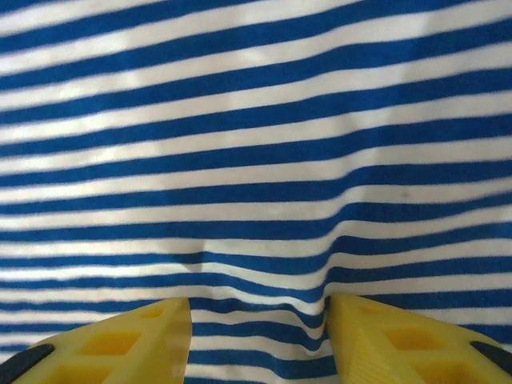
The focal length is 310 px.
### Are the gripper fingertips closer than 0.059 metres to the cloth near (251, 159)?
yes

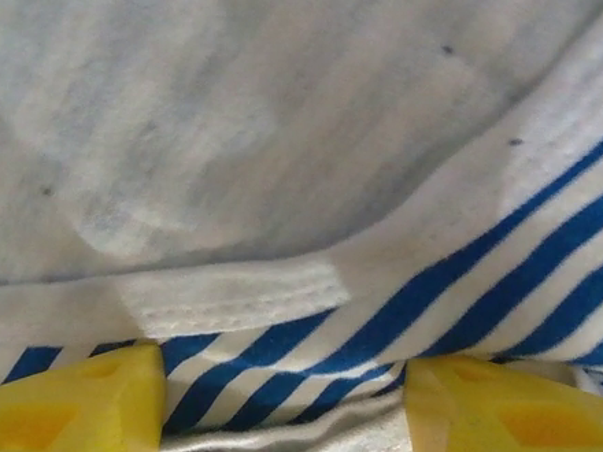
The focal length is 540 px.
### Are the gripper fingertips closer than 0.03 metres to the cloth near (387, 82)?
no

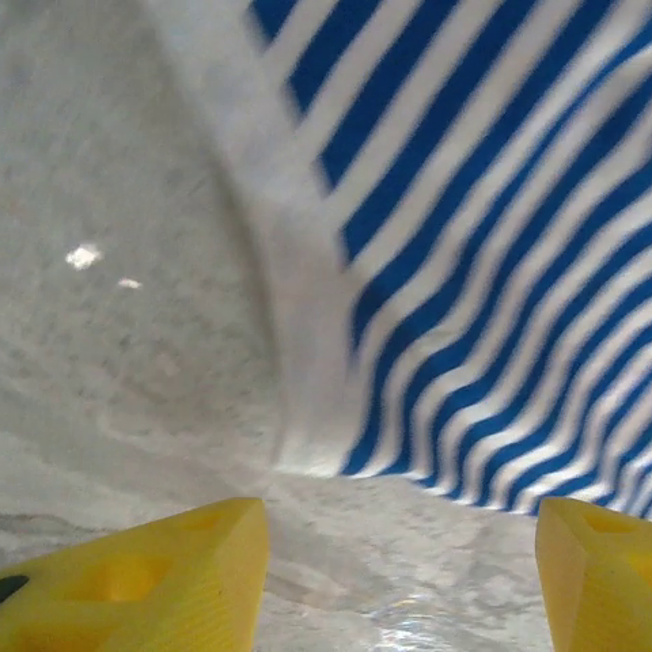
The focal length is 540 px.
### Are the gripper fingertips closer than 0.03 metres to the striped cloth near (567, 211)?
no

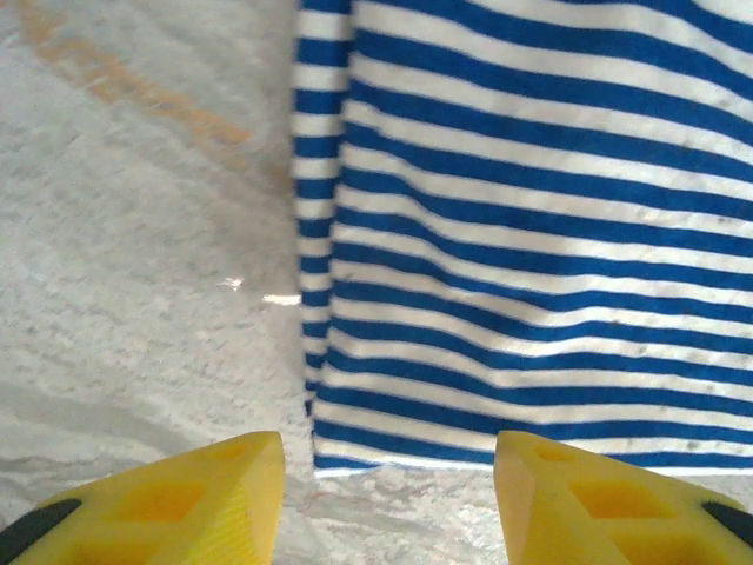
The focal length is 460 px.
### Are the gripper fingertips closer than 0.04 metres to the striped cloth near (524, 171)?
no

